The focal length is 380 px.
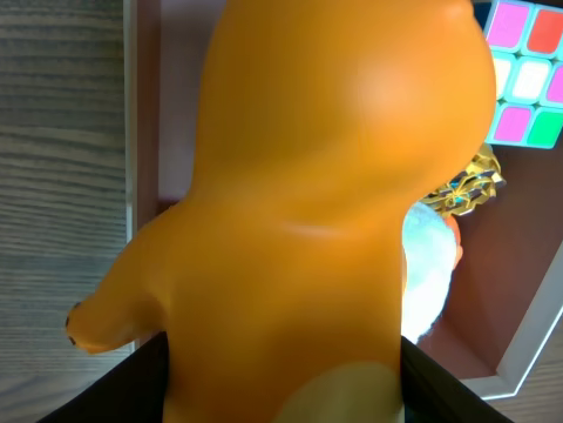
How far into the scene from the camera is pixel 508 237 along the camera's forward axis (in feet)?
0.67

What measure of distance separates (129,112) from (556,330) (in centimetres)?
38.4

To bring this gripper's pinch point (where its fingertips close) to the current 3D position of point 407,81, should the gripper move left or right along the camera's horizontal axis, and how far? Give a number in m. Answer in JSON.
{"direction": "right", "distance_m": 0.023}

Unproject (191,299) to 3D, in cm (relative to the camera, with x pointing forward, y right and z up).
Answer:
(7.6, -1.8, -1.7)

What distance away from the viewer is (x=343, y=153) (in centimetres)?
7.0

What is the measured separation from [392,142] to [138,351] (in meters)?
0.07

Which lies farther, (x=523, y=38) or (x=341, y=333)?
(x=523, y=38)

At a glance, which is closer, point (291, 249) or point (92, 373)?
point (291, 249)

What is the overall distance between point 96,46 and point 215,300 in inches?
6.03

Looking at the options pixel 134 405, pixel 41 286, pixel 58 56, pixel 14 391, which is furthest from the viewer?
pixel 14 391

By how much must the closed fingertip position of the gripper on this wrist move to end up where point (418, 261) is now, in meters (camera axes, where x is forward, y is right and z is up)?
(0.088, 0.066, 0.010)

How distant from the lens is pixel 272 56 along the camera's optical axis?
68 mm

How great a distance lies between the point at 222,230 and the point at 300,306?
21 millimetres

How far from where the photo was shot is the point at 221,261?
0.07 meters

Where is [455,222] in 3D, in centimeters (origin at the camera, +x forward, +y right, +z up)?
(22.4, 10.3, -0.7)

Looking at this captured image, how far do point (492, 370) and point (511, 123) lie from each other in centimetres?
13.4

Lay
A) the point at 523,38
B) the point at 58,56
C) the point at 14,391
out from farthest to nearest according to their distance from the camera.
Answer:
the point at 14,391
the point at 58,56
the point at 523,38

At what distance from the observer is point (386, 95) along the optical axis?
6.8 cm

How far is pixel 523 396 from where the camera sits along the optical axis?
0.36 m

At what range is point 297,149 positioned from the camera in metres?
0.07

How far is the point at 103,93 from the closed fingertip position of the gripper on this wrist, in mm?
151

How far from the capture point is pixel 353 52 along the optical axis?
66 mm

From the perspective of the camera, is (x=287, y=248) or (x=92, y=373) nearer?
(x=287, y=248)

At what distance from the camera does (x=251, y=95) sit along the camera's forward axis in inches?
2.78

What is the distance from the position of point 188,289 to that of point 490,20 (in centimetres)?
15.3

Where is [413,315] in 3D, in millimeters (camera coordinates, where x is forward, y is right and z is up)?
(184, 64, -51)

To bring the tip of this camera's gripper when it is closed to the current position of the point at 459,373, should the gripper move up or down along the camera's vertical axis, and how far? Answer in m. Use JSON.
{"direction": "down", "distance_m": 0.055}
